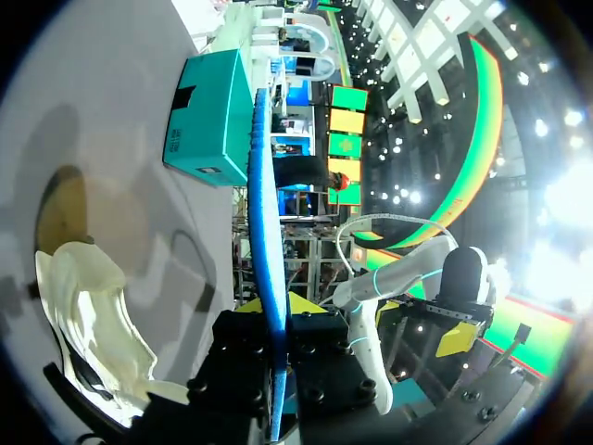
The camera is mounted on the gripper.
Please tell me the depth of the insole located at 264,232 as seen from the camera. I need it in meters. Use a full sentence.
The estimated depth of the insole located at 264,232 from the camera is 0.07 m.
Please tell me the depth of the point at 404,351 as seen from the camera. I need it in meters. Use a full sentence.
The estimated depth of the point at 404,351 from the camera is 4.15 m.
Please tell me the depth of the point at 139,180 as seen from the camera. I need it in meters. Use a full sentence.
The estimated depth of the point at 139,180 from the camera is 0.27 m.
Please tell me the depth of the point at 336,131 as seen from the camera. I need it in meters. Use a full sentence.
The estimated depth of the point at 336,131 from the camera is 6.73 m.
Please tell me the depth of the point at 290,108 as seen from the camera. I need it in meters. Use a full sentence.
The estimated depth of the point at 290,108 from the camera is 6.45 m.
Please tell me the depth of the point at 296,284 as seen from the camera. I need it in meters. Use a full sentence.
The estimated depth of the point at 296,284 from the camera is 2.42 m.
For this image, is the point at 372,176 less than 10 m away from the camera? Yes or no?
Yes.
